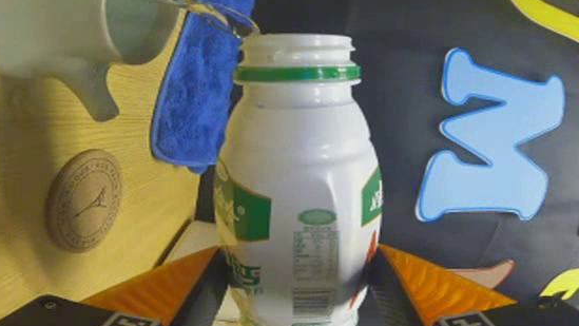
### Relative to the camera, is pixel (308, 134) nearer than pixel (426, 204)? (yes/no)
yes

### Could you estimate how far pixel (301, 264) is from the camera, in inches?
around 4.4 in

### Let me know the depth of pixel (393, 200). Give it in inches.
around 21.3 in

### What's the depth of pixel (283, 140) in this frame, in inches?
around 3.9 in

